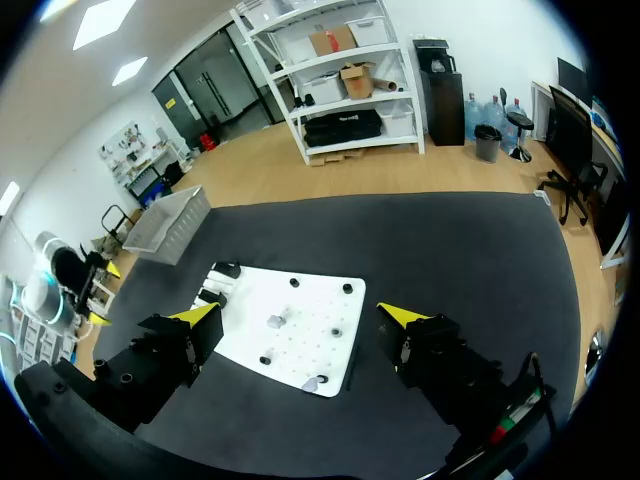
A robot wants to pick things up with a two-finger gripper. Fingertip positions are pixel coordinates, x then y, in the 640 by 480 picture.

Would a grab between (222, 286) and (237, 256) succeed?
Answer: Yes

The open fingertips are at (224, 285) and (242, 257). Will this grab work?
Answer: Yes

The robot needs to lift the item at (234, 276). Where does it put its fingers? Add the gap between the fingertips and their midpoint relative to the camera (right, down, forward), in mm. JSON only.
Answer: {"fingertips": [[227, 285], [233, 259]], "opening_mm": 57, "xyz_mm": [-138, 71, 367]}

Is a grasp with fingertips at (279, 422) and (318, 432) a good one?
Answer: No

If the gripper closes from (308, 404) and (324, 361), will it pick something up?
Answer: Yes

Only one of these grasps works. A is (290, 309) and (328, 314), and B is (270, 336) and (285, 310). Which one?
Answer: B

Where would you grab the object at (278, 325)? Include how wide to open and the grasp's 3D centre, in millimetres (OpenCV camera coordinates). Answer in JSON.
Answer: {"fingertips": [[264, 319], [297, 327]], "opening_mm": 54, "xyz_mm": [-35, 122, 267]}

